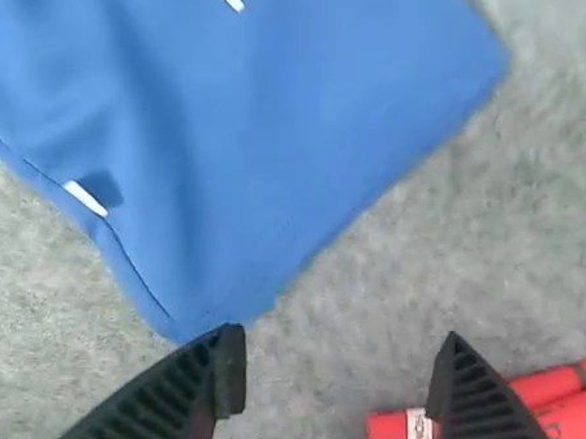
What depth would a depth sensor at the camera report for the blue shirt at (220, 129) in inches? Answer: It's about 8.4 inches away.
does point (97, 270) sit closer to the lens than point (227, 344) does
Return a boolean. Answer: False
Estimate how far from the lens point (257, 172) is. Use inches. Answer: Roughly 8.6 inches from the viewpoint.
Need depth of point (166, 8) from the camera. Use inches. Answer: 7.9 inches or so.
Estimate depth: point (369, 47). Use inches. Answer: Depth: 8.1 inches.
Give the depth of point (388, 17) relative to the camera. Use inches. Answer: 8.1 inches, roughly.
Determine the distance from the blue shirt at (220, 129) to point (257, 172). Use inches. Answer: My estimate is 0.8 inches.
